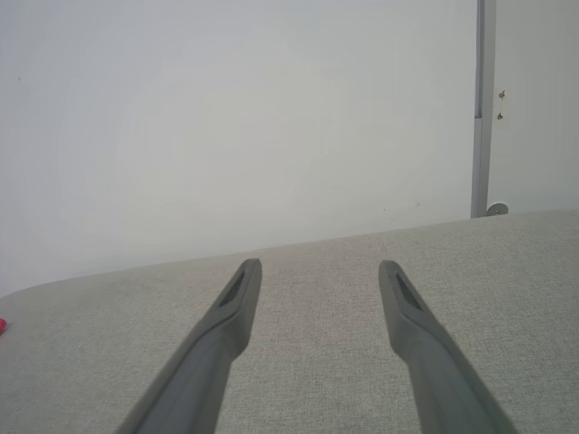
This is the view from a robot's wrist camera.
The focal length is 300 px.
Relative to the camera, the spot at 43,240 is deeper than the spot at 170,284 by 29.3 cm.
Looking through the camera, the spot at 224,304 is about 8.9 cm away.
In camera coordinates, the spot at 335,221 has a depth of 60.4 cm.
The distance from the camera to the spot at 100,84 is 54.7 cm.
